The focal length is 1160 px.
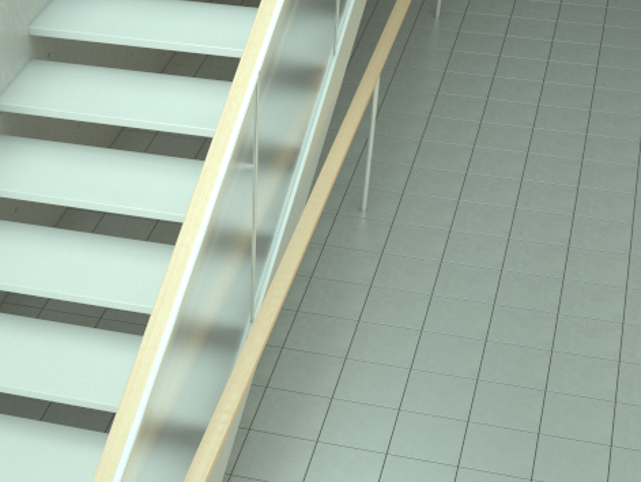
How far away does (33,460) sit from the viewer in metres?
4.65

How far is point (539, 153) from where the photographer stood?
7.68 meters

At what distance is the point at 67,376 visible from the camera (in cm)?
488

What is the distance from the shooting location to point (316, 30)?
542 cm

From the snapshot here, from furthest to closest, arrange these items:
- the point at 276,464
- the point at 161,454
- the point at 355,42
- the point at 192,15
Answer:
the point at 355,42
the point at 192,15
the point at 276,464
the point at 161,454

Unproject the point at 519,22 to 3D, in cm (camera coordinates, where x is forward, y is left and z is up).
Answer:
(927, -137, 145)

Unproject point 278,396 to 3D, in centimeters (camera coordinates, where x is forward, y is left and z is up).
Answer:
(560, 19, -72)

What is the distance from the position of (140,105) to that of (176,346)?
231 cm

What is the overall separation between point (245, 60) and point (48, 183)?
126 cm

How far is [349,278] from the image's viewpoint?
647 cm

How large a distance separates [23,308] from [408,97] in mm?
3219

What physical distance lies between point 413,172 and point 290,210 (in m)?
2.20

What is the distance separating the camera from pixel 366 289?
6.39m

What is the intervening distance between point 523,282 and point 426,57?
8.80ft

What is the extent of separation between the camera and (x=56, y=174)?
564 cm

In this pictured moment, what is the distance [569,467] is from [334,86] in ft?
6.95

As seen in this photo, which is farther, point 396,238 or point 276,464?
point 396,238

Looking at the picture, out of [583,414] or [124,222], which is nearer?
[583,414]

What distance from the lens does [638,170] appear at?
7535mm

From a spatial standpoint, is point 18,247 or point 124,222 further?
point 124,222

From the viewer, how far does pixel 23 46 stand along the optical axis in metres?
6.17

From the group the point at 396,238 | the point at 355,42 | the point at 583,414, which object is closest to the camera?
the point at 583,414

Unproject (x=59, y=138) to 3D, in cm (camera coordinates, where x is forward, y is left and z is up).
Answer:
(675, 145, 56)
